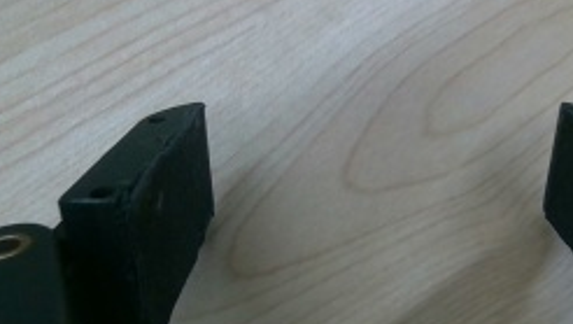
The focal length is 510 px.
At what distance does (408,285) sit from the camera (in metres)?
0.10

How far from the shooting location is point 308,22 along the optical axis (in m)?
0.12

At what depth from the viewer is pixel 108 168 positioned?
0.07 metres

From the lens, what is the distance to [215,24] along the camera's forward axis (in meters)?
0.12

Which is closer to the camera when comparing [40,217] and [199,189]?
[199,189]

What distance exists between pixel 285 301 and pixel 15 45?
8.8 cm

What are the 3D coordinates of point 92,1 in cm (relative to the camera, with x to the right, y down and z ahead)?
(-4.7, -3.9, 12.7)

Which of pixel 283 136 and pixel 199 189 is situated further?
pixel 283 136

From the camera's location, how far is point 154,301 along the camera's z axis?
7.6 cm

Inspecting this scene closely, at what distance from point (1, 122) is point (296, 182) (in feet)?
0.23

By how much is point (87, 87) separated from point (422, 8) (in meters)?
0.08

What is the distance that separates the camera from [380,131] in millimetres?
110

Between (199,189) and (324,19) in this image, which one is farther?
(324,19)

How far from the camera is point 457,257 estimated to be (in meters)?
0.10

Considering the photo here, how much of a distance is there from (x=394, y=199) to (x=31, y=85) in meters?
0.09

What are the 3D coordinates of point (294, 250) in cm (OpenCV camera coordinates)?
(0.2, 1.8, 10.6)

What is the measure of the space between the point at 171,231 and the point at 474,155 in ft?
0.21

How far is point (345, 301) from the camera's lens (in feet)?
0.33

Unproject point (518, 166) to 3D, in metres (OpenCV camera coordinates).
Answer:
(0.051, 0.001, 0.105)

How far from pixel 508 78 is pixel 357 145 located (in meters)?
0.04

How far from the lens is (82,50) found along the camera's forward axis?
12.4 cm
